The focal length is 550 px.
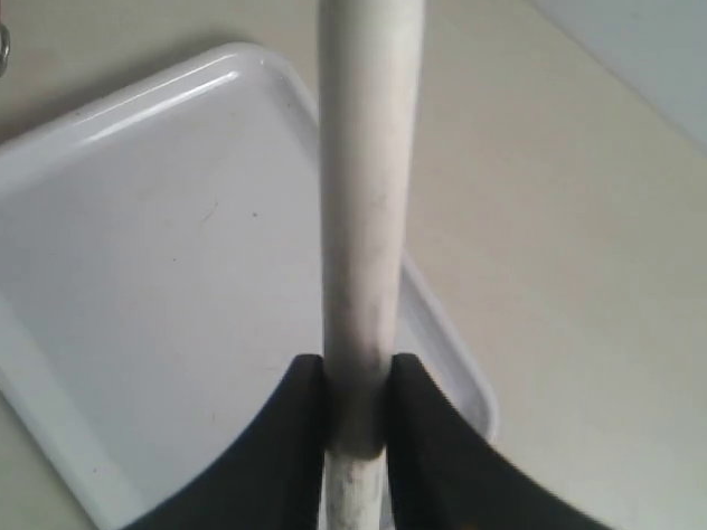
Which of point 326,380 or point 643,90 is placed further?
point 643,90

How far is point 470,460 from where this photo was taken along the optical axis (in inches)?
3.07

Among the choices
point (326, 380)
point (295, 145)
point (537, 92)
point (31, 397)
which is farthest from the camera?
point (537, 92)

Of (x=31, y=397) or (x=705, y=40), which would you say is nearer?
(x=31, y=397)

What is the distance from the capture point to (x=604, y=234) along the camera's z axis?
1.203ft

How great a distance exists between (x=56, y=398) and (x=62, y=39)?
18.0 cm

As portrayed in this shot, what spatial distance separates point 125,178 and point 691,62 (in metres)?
0.331

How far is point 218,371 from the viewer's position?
0.288m

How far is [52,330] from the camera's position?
0.268 metres

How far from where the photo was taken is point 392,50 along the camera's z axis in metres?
0.074

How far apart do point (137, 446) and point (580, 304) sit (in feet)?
0.888

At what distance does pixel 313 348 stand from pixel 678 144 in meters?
0.298

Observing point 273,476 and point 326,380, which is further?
point 326,380

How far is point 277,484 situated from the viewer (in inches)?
2.82

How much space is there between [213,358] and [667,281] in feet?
0.987

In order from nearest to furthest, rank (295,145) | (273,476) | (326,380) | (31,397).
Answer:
(273,476) < (326,380) < (31,397) < (295,145)

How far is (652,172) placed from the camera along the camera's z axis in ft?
1.258

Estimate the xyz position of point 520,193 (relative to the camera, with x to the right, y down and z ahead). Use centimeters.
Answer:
(10.7, -4.5, 35.1)

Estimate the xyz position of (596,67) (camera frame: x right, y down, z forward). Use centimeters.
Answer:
(16.7, -13.5, 37.7)

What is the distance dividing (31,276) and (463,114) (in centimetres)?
25.7

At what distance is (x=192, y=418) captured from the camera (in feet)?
0.929

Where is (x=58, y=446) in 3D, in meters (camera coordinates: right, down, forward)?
(-0.139, 0.086, 0.266)

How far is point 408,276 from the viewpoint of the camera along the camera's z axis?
322 millimetres
